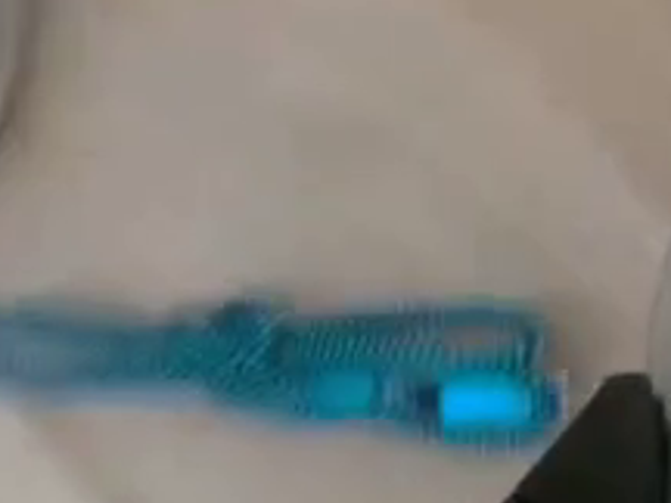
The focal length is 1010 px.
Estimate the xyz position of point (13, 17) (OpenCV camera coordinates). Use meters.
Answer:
(-0.072, -0.055, 0.260)

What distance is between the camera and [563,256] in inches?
7.52

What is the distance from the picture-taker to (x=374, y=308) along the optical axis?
21.5 centimetres

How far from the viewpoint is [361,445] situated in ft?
0.721

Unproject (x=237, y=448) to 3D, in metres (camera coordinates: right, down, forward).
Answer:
(-0.020, 0.044, 0.237)

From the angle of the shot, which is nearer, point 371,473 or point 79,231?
point 371,473

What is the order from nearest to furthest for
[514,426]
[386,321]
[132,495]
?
[514,426] < [386,321] < [132,495]

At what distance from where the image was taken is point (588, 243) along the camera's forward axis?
18.8 centimetres

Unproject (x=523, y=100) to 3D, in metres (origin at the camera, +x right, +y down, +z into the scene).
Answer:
(0.036, -0.029, 0.192)

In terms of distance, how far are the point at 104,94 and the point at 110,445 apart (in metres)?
0.082

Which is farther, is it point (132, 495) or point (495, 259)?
point (132, 495)

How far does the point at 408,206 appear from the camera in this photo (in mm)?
208

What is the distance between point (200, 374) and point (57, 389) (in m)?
0.051

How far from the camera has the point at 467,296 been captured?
0.203m

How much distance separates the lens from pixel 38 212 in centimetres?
26.2

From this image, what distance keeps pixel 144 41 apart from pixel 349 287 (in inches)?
2.87

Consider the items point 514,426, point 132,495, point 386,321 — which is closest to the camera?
point 514,426

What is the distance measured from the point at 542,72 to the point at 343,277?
0.061 m

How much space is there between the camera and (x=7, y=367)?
0.264 metres

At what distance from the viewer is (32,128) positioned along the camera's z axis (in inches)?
10.25

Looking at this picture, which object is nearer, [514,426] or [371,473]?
[514,426]

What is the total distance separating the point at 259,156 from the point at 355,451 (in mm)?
66

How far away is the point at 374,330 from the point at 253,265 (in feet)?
0.117
